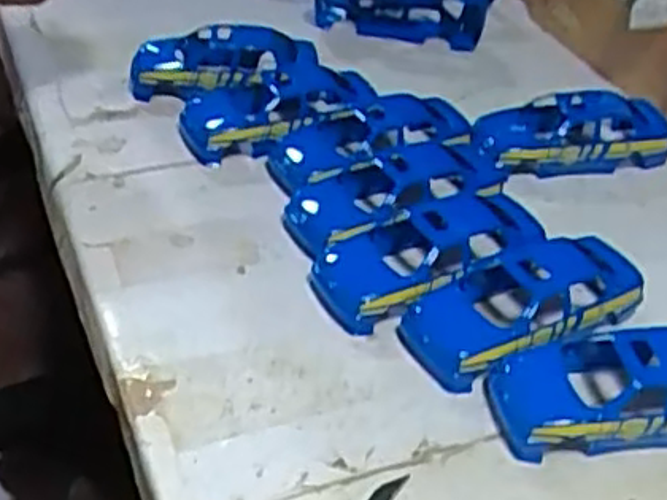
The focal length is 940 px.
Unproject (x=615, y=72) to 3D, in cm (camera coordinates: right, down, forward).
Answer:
(20.2, -12.7, 67.8)

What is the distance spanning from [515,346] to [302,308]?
11.3 cm

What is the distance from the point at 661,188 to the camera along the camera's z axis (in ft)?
1.951

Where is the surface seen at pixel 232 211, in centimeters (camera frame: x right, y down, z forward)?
(-5.9, -2.2, 54.9)

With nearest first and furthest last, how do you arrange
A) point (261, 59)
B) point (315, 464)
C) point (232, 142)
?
point (315, 464) → point (232, 142) → point (261, 59)

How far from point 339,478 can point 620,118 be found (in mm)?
323

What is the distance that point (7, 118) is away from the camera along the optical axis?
191.6cm

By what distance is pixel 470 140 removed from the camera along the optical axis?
1.946 feet

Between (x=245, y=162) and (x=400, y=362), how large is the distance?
0.608ft

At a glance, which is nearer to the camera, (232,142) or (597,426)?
(597,426)

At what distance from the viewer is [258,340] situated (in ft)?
1.542

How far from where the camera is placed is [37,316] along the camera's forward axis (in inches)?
28.71

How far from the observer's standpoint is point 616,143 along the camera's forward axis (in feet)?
1.970

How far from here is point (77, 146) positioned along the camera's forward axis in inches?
23.28

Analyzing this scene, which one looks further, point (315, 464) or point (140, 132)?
point (140, 132)

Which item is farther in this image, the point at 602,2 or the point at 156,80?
the point at 602,2

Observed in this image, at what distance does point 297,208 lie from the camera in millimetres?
557

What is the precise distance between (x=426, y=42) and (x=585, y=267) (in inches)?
12.61

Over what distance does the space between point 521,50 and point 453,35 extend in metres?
0.054

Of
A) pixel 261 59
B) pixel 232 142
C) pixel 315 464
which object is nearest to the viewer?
pixel 315 464

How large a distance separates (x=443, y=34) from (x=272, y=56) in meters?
0.180

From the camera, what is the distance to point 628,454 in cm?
43.0

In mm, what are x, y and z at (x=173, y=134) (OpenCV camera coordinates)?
(-104, -76, 611)
